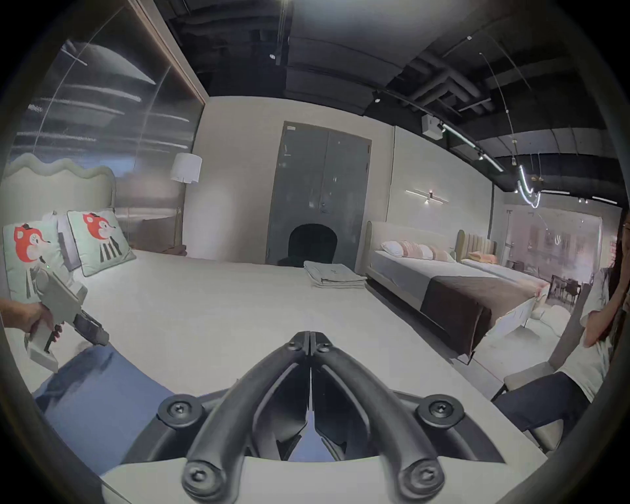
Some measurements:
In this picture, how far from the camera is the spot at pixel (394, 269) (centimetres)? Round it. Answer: 213 cm
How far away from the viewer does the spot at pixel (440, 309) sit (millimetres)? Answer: 1307 mm
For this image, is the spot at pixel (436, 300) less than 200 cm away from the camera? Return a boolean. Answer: true
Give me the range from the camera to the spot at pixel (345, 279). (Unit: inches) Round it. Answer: 38 in
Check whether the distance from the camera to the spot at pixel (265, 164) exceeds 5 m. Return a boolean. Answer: false
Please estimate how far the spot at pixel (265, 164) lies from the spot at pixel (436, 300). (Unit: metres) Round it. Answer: 2.69 m
